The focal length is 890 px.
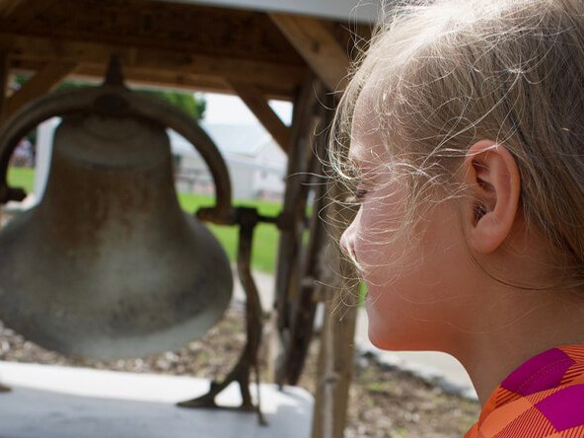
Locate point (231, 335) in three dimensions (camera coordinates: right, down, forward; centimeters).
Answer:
(-47, 91, 695)

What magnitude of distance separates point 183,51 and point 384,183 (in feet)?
9.40

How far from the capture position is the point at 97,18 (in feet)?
11.8

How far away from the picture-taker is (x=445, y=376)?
6.43 metres

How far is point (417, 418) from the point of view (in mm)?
5608

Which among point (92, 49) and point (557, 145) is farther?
point (92, 49)

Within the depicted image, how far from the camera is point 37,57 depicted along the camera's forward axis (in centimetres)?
366

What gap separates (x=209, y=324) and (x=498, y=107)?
2119 mm

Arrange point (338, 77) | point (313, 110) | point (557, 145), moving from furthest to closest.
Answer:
point (313, 110)
point (338, 77)
point (557, 145)

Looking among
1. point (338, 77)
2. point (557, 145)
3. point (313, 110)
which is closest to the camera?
point (557, 145)

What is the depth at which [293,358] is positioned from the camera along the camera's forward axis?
3990 millimetres

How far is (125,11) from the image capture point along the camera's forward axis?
356cm

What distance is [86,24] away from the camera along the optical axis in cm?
362

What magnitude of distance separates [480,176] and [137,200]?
207 cm

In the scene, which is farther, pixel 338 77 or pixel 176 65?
pixel 176 65

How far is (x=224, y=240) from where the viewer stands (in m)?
11.9

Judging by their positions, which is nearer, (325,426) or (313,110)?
(325,426)

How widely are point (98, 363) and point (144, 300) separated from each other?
3558 mm

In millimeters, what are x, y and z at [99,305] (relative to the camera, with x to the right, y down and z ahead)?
(-577, 258, 2665)

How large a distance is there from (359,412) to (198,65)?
9.40 ft

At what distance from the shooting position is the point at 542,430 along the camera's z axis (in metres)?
0.65

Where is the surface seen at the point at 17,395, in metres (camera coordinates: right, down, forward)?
(-1.03, 0.66, 3.34)

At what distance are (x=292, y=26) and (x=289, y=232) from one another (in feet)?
3.99
